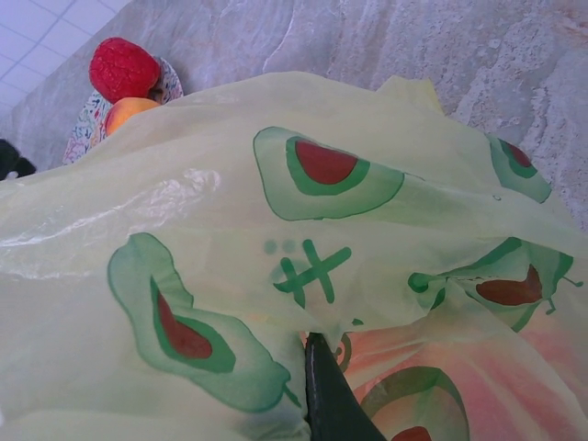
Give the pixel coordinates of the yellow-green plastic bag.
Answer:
[276, 211]

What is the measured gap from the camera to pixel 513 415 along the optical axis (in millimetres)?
162

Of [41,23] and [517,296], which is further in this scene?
[41,23]

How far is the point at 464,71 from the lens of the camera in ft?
0.70

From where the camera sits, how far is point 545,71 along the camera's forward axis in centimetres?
18.8

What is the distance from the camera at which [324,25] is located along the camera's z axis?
0.915ft

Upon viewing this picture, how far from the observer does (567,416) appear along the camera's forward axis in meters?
0.15

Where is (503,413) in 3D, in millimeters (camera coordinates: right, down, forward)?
(94, 89, 163)

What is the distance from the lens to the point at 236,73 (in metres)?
0.33

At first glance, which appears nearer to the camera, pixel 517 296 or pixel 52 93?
pixel 517 296

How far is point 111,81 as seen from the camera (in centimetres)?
34.6

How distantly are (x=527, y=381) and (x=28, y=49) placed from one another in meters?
0.76

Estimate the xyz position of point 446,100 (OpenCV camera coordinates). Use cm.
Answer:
(9.0, -7.2, 21.5)

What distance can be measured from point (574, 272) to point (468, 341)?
0.182ft

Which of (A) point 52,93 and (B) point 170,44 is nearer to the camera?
(B) point 170,44

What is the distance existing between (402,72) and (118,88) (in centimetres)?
27.2

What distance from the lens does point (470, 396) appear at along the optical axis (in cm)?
16.8

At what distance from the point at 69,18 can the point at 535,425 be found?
0.69 m
